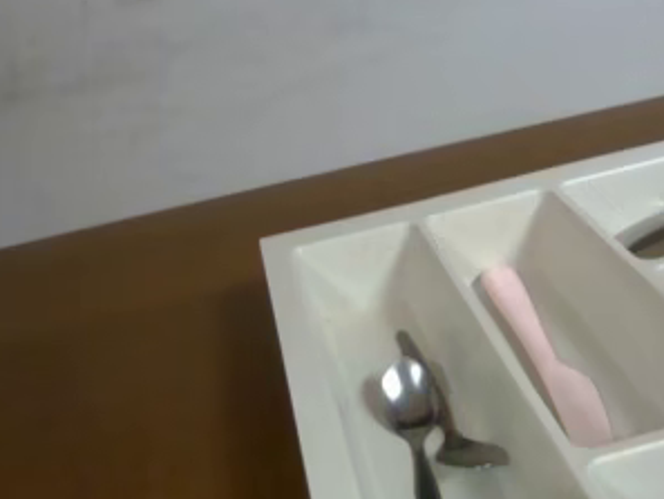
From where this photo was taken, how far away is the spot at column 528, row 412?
The spot at column 528, row 412 has a depth from the camera of 0.286 m.
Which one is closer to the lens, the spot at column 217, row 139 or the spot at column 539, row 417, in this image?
Between the spot at column 217, row 139 and the spot at column 539, row 417, the lens is nearest to the spot at column 539, row 417.
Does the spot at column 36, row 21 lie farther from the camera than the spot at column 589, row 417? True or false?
true
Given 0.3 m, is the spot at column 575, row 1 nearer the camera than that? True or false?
false
